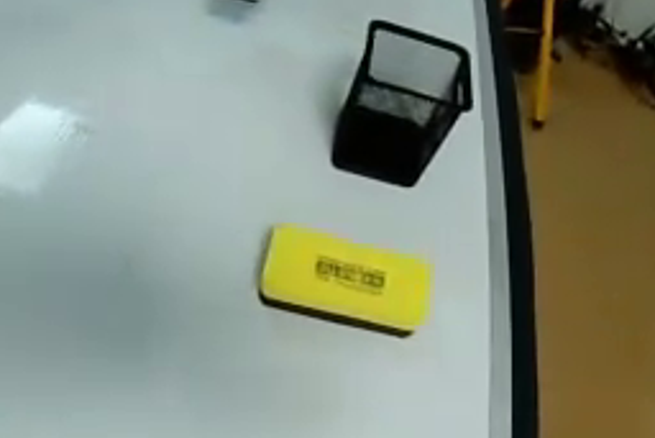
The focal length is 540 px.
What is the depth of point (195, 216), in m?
0.363
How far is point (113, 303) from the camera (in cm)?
31.9
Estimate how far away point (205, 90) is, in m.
0.415
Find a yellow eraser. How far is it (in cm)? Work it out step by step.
Location: (315, 272)
Endpoints: (267, 261), (428, 303)
Size in the image = sqrt((428 - 267)**2 + (303 - 261)**2) = 166 px
Real size ~ 10.8 cm
Distance from the camera = focal length * real size / size in the image = 540 * 10.8 / 166 = 35.1 cm
